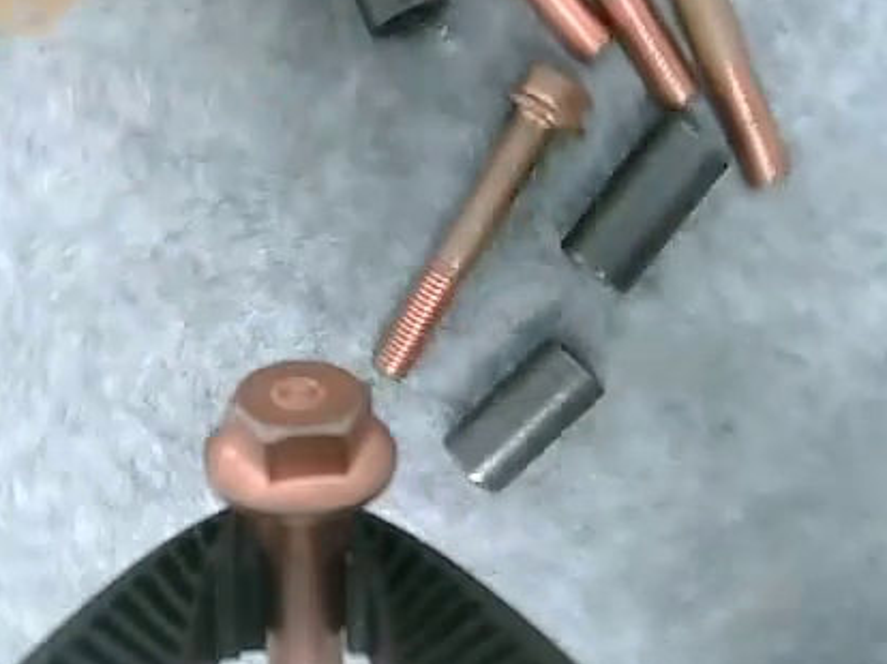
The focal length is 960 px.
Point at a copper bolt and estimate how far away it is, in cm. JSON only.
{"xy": [549, 99], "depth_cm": 19.6}
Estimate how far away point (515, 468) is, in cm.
21.0
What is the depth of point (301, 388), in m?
0.12
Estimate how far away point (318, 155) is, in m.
0.22
